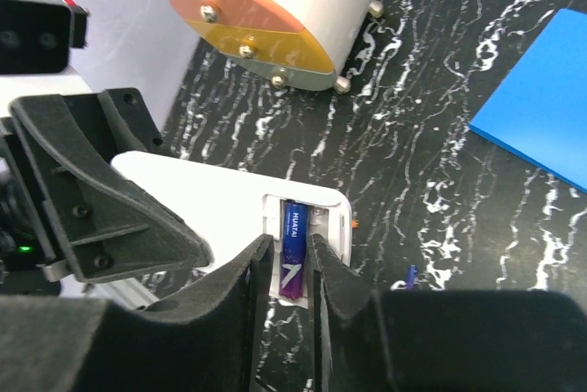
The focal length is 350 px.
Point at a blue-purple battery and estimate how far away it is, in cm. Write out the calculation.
Pixel: (294, 208)
Opposite edges: (290, 299), (297, 203)
Span in the image = √((297 − 290)² + (299 − 203)²) = 96 px
Physical span ≈ 4.2 cm
Depth = focal length × physical span / span in the image = 350 × 4.2 / 96 = 15.3 cm
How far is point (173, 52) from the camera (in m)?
0.726
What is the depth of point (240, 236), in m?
0.155
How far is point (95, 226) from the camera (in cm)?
19.0
